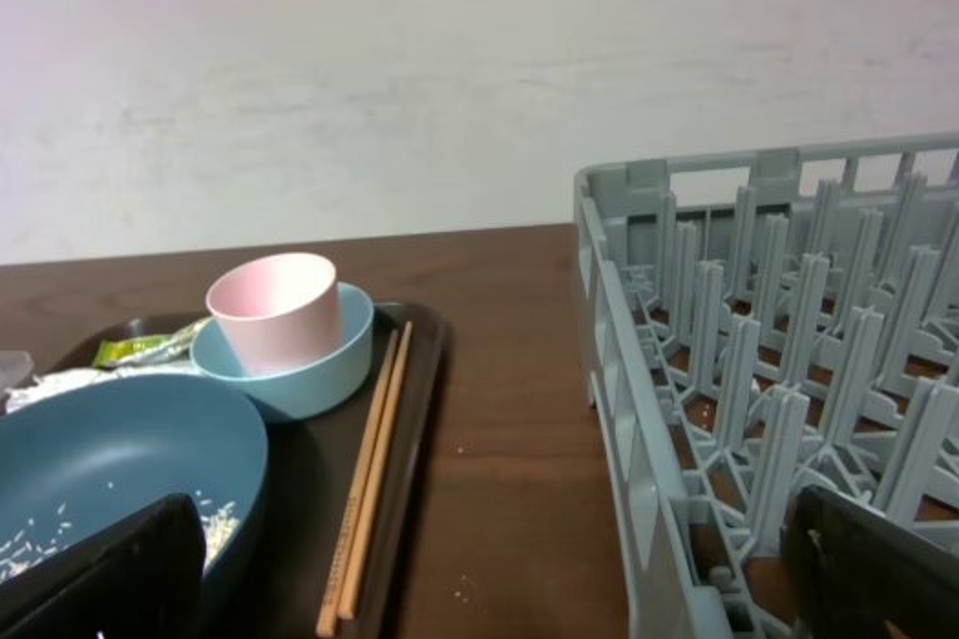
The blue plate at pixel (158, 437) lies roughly 324 mm from the fingertips.
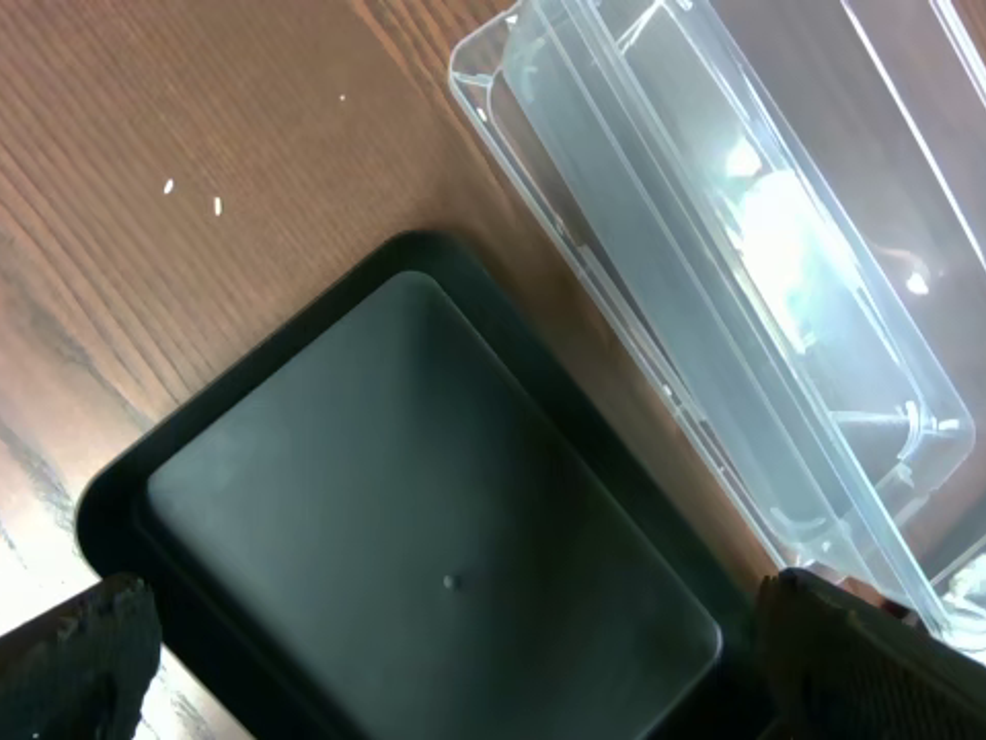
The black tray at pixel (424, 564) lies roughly 214 mm from the fingertips.
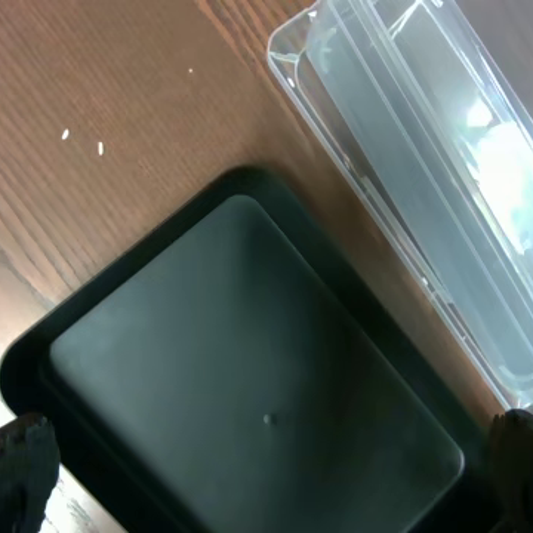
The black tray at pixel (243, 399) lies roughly 213 mm from the fingertips.
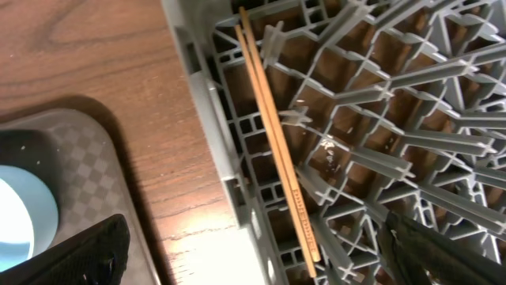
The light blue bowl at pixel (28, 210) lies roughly 223 mm from the fingertips.
